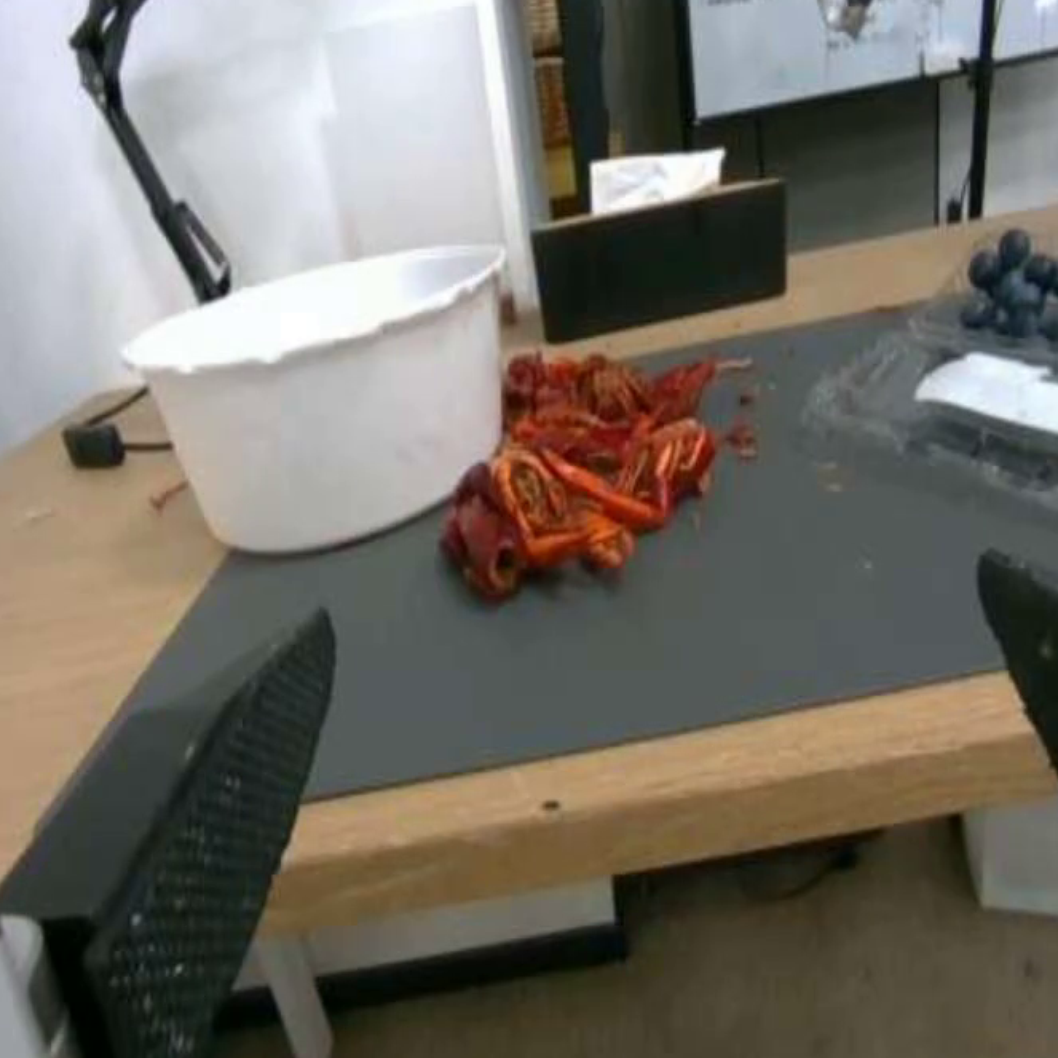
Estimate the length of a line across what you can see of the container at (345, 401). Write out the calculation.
True span ≈ 18.3 cm
Endpoints: (176, 450), (498, 357)
Apparent span = √((498 - 176)² + (450 - 357)²) = 335 px
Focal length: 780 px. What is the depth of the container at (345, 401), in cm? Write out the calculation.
Depth = focal length · true span / apparent span = 780 · 18.3 / 335 = 42.6 cm
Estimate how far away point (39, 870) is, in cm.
6.9
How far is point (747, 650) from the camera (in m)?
0.297
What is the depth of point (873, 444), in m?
0.401
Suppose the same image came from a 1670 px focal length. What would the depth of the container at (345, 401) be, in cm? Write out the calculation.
Depth = focal length · true span / apparent span = 1670 · 18.3 / 335 = 91.2 cm
